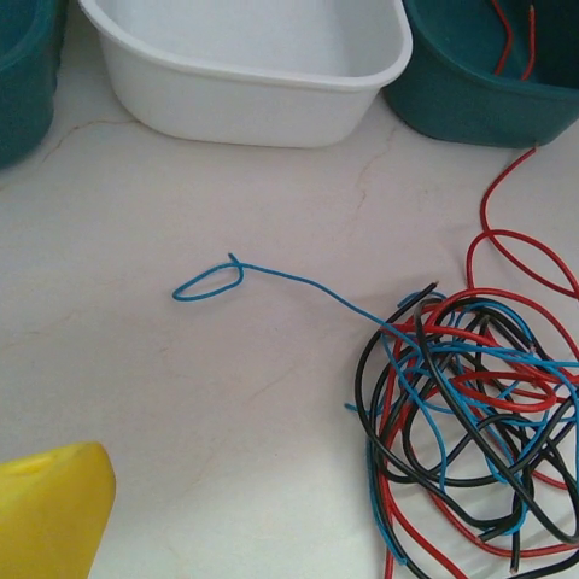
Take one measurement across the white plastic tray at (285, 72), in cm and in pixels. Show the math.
Physical size ≈ 14.1 cm
Opposite edges: (109, 73), (399, 73)
Size in the image = 399 − 109 = 290 px
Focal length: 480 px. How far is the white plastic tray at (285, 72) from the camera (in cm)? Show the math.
Depth = focal length × physical size / size in the image = 480 × 14.1 / 290 = 23.3 cm
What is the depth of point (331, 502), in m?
0.20
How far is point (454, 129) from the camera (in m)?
0.30
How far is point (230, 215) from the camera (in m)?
0.25
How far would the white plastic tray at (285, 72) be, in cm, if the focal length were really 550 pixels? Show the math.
Depth = focal length × physical size / size in the image = 550 × 14.1 / 290 = 26.7 cm
